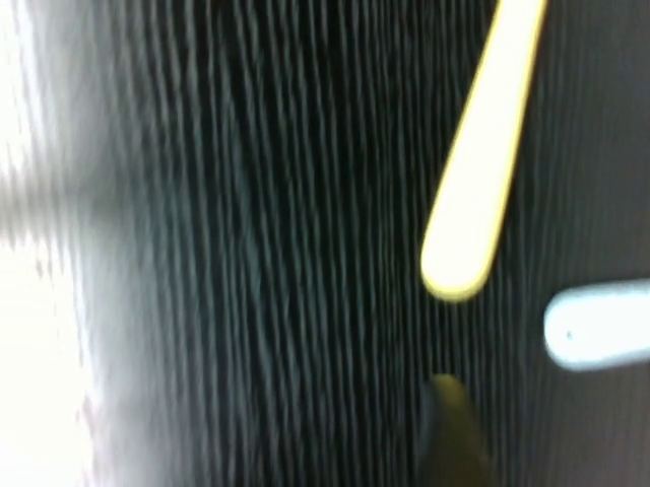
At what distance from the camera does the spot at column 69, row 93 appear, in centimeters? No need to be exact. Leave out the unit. 19
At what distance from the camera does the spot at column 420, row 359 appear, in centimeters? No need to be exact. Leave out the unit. 22
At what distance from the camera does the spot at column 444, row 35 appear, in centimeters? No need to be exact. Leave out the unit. 19
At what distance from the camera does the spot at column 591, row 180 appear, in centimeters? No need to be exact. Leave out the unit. 20
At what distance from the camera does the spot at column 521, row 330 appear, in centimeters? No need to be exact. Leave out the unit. 21
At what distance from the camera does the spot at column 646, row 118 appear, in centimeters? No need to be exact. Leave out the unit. 20
